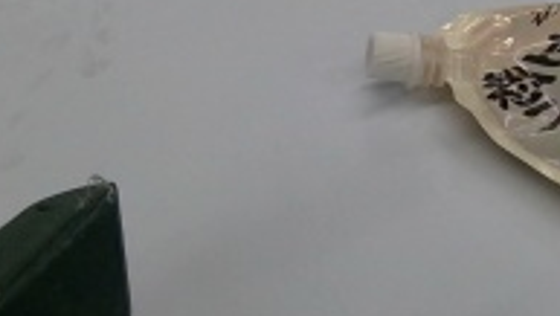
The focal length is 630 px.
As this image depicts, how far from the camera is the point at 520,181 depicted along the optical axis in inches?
7.69

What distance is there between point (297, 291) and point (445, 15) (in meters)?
0.144

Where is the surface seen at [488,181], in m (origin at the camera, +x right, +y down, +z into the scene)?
(0.068, 0.008, 0.197)

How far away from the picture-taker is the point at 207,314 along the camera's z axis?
0.587 feet

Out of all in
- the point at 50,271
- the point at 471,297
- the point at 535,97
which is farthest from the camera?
the point at 535,97

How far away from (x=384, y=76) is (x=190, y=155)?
74mm

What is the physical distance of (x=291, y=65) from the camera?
25.2 cm

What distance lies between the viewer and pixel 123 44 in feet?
0.908

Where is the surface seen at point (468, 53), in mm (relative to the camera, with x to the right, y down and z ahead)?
(70, -38, 226)

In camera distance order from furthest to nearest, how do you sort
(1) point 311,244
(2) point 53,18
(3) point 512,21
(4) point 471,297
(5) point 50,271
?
(2) point 53,18 → (3) point 512,21 → (1) point 311,244 → (4) point 471,297 → (5) point 50,271

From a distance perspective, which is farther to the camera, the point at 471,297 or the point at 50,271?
the point at 471,297

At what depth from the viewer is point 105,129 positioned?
24.0 cm

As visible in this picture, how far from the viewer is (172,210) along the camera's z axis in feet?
0.682

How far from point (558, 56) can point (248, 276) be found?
0.458ft

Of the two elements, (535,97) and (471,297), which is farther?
(535,97)

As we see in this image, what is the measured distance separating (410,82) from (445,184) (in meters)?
0.043

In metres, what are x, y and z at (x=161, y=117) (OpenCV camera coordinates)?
(-0.044, -0.015, 0.241)

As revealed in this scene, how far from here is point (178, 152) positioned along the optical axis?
0.226 metres

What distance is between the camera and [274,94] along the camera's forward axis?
0.790 feet

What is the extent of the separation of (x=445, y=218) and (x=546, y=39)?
9.4 cm

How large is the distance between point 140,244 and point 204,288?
2.8cm

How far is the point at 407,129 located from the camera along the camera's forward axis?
219 millimetres

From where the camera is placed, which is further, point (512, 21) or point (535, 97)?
point (512, 21)
